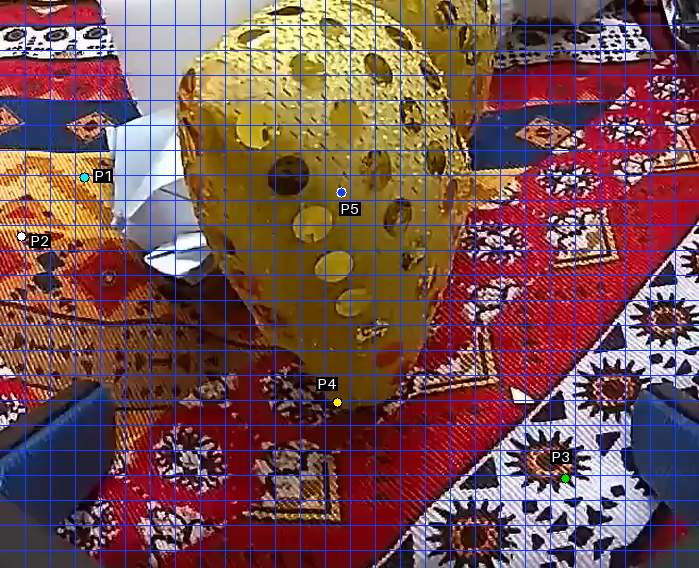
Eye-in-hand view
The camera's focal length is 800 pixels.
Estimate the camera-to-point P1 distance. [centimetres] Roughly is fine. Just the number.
20
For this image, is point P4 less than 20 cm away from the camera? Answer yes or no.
Yes.
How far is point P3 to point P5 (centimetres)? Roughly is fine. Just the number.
7
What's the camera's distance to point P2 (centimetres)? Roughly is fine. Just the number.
19
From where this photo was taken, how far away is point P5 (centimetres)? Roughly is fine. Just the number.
11
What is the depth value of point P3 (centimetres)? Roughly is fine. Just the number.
15
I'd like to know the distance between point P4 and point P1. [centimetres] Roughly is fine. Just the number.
10
